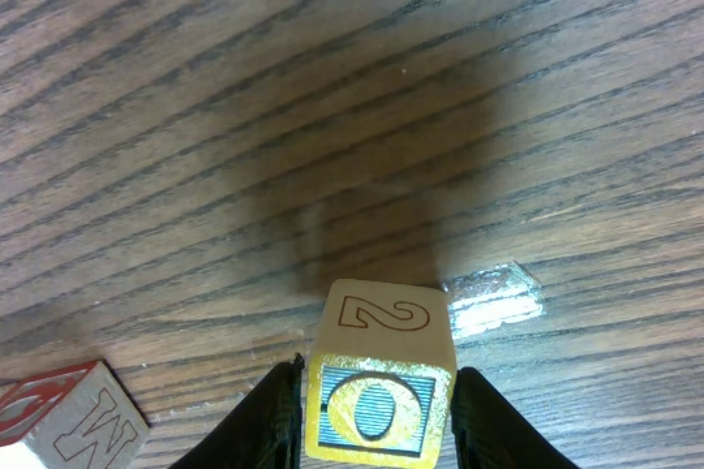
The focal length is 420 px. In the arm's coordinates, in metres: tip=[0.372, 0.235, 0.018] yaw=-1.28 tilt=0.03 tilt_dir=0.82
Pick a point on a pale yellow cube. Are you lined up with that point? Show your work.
Pale yellow cube: at (381, 352)
Spot straight below the gripper: (386, 387)
Error right in the picture ≈ -0.001 m
Error up in the picture ≈ 0.012 m
Picture right, in the arm's axes = (cos(yaw), sin(yaw)) = (cos(-1.28), sin(-1.28)) = (0.287, -0.958)
Picture up, in the arm's axes = (-sin(yaw), cos(yaw)) = (0.958, 0.287)
Move = error right × picture right + error up × picture up = -0.001 × (0.287, -0.958) + 0.012 × (0.958, 0.287) = (0.011, 0.004) m
Target = tip + move = (0.372, 0.235) + (0.011, 0.004) = (0.383, 0.239) m
Length of the move = √(0.011² + 0.004²) = 0.012 m
Lined up (within 0.02 m)? 0.012 < 0.02, so yes
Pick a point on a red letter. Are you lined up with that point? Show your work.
Red letter: at (28, 403)
Spot straight below the gripper: (386, 387)
Error right in the picture ≈ -0.099 m
Error up in the picture ≈ -0.020 m
Picture right, in the arm's axes = (cos(yaw), sin(yaw)) = (cos(-1.28), sin(-1.28)) = (0.287, -0.958)
Picture up, in the arm's axes = (-sin(yaw), cos(yaw)) = (0.958, 0.287)
Move = error right × picture right + error up × picture up = -0.099 × (0.287, -0.958) + (-0.020) × (0.958, 0.287) = (-0.048, 0.089) m
Target = tip + move = (0.372, 0.235) + (-0.048, 0.089) = (0.324, 0.324) m
Length of the move = √((-0.048)² + 0.089²) = 0.101 m
Lined up (within 0.02 m)? 0.101 ≥ 0.02, so no
